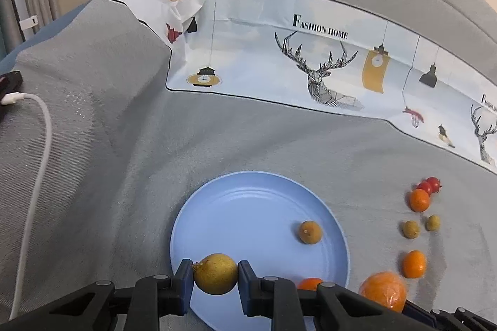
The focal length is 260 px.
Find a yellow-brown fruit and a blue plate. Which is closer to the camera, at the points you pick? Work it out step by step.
Yellow-brown fruit: pixel (215, 275), depth ≈ 13.1 cm
Blue plate: pixel (248, 216), depth ≈ 29.7 cm
Depths: 13.1 < 29.7
Answer: yellow-brown fruit
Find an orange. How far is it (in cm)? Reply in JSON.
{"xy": [383, 287], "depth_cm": 14.5}
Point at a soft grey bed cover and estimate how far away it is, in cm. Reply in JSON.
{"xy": [135, 146], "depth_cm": 32.8}
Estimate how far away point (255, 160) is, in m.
0.348
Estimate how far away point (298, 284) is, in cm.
25.9
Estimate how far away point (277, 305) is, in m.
0.081
